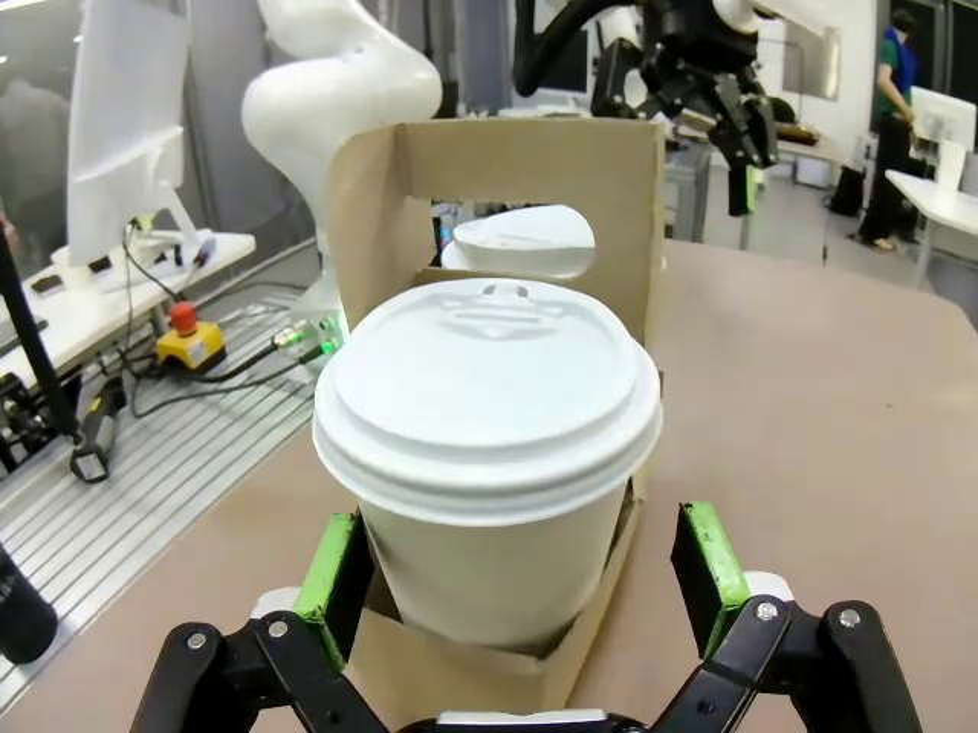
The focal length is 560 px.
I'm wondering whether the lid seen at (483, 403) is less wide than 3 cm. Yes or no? No.
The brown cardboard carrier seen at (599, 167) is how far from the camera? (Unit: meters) 0.15 m.
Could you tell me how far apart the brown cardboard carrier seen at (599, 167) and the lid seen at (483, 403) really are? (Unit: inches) 3 in.
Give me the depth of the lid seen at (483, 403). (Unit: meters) 0.11 m.
